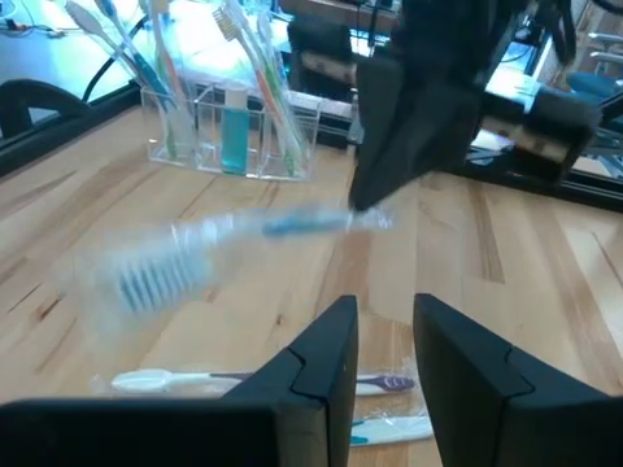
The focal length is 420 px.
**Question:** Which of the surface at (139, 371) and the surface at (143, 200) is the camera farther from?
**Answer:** The surface at (143, 200)

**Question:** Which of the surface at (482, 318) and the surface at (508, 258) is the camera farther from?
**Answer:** The surface at (508, 258)

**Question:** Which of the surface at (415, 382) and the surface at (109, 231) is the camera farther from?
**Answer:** The surface at (109, 231)

